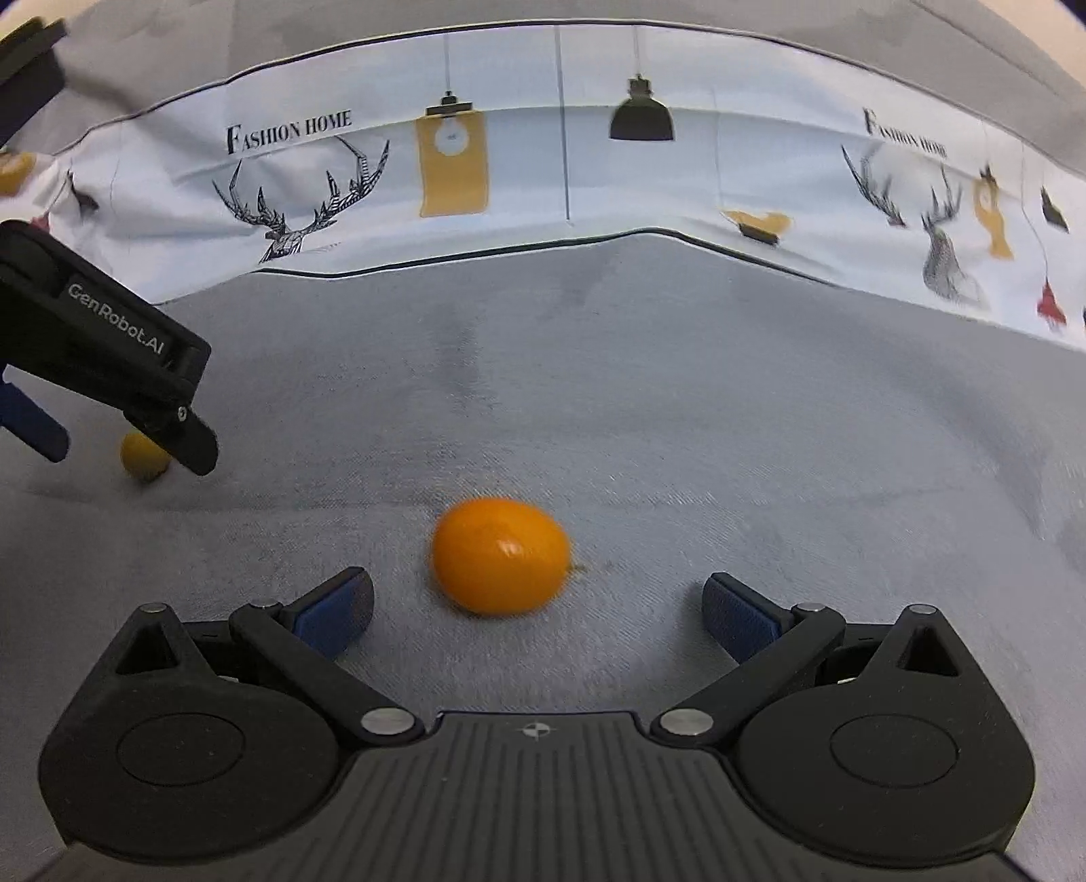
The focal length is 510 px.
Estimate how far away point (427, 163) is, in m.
0.383
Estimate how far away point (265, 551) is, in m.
0.157
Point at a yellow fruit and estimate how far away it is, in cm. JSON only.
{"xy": [142, 454], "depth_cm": 18.1}
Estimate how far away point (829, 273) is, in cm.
31.7
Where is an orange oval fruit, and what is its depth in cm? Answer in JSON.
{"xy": [501, 555], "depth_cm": 13.2}
